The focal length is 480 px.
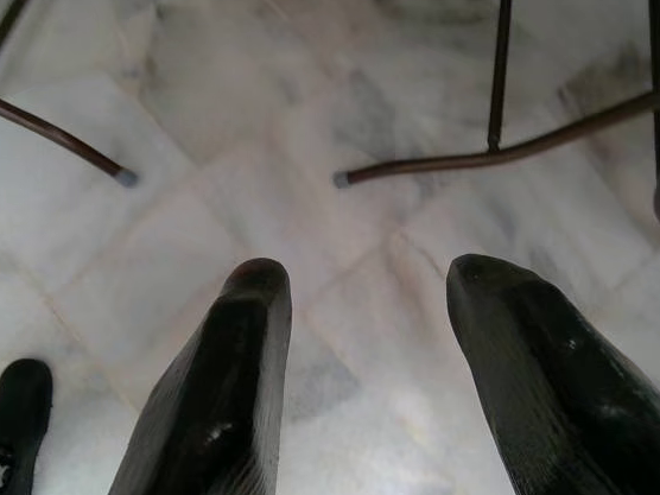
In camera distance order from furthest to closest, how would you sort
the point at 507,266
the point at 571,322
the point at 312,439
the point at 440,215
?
1. the point at 440,215
2. the point at 312,439
3. the point at 507,266
4. the point at 571,322

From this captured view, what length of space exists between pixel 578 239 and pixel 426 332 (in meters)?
0.31

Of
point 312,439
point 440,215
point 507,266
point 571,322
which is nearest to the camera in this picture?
point 571,322

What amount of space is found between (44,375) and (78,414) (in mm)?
70

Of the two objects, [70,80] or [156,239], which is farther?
[70,80]

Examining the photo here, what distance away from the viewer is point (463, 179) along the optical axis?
0.80 m

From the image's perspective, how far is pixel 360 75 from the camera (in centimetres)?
85.2

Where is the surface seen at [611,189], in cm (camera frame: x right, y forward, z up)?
(48.8, 83.7, 10.1)

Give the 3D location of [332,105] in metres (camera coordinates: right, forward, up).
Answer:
(0.005, 0.830, 0.246)

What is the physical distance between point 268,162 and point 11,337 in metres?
0.45

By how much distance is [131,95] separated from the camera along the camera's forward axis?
0.80m

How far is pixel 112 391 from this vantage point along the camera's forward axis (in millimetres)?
646

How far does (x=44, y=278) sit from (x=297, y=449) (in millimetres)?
436

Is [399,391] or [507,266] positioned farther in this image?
[399,391]

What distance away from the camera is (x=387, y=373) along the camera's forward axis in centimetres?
68.7

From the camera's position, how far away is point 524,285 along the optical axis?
0.08 metres

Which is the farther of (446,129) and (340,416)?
(446,129)

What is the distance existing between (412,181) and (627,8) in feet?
1.80

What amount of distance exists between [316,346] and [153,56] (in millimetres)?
578

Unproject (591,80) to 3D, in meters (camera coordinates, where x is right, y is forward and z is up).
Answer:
(0.466, 0.858, 0.298)

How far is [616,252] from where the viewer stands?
79.7 cm

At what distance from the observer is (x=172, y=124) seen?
0.79m

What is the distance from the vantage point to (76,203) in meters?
0.72
